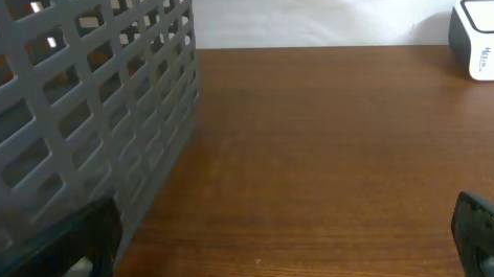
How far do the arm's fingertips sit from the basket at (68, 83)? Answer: 16.4cm
